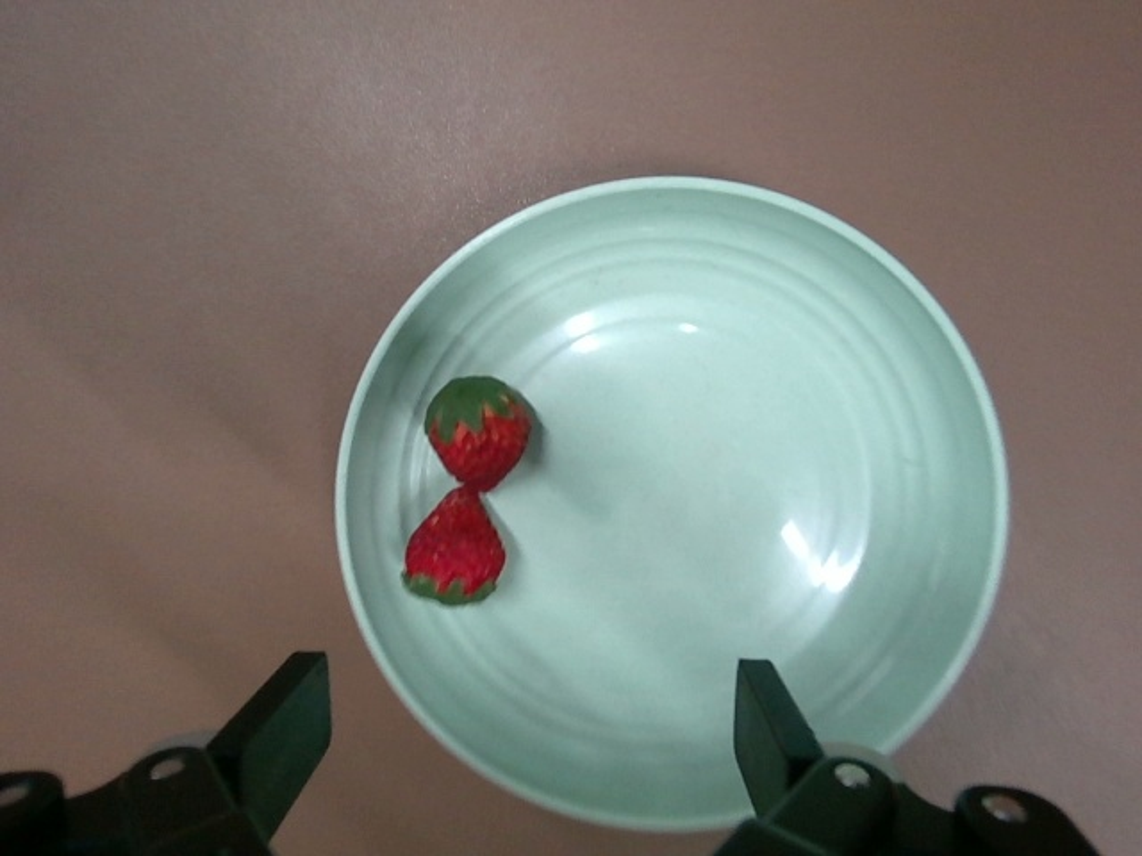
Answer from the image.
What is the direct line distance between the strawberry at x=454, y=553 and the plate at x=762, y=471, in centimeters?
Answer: 10.1
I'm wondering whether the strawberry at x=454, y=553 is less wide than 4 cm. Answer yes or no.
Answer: yes
